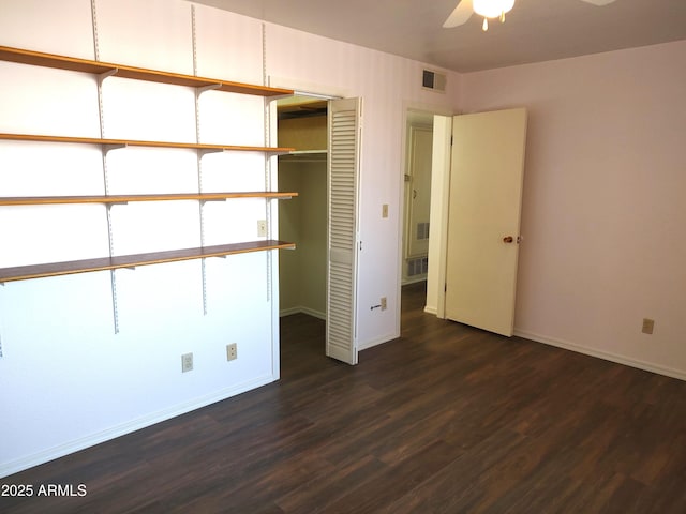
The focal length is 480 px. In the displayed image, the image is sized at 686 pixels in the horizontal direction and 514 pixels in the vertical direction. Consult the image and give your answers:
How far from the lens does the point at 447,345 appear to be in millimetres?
4398

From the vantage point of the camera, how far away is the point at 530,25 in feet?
10.5

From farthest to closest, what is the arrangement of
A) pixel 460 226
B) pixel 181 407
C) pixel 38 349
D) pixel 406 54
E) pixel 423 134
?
pixel 423 134, pixel 460 226, pixel 406 54, pixel 181 407, pixel 38 349

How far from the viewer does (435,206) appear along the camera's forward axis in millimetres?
5141

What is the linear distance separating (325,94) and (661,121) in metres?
2.57

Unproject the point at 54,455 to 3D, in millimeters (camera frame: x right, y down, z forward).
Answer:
(-1545, 1063, 2588)

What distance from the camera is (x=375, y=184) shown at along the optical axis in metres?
4.12

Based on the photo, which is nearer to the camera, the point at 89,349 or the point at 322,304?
the point at 89,349

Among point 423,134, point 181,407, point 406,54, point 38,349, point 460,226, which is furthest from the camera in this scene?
point 423,134

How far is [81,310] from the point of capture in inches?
103

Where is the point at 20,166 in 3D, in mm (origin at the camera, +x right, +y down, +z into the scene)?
(-1566, -440, 2354)

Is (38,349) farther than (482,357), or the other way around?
(482,357)

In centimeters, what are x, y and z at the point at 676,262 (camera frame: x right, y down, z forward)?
(256, 5, 371)

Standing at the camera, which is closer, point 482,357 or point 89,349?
point 89,349

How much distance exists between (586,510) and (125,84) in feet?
10.4

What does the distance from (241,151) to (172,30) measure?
0.80 meters

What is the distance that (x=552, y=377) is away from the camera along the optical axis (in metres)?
3.74

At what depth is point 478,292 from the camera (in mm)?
4758

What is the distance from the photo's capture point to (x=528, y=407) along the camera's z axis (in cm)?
324

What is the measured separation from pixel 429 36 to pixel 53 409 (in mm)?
3354

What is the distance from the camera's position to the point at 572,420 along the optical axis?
3.08m

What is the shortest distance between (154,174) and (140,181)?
94 mm

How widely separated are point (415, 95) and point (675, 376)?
313 centimetres
